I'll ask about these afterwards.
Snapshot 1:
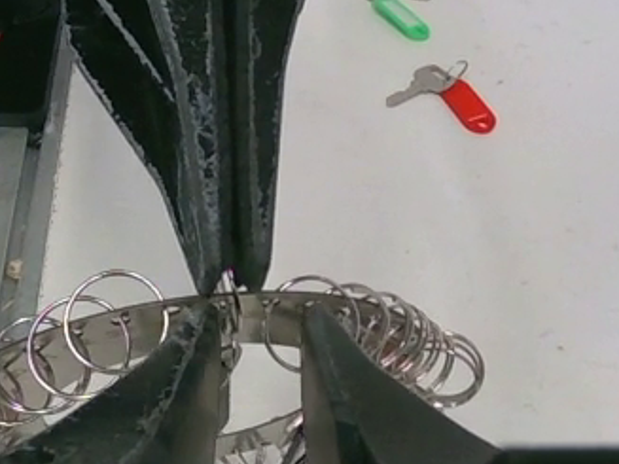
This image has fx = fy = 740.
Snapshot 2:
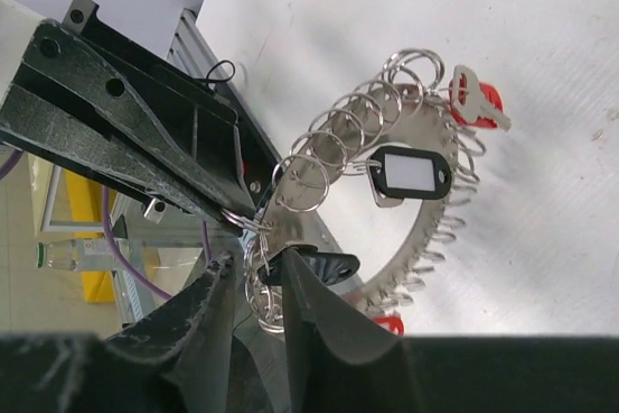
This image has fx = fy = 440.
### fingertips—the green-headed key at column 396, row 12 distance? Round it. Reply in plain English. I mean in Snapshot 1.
The gap from the gripper tips to the green-headed key at column 396, row 12 is around 40 centimetres.

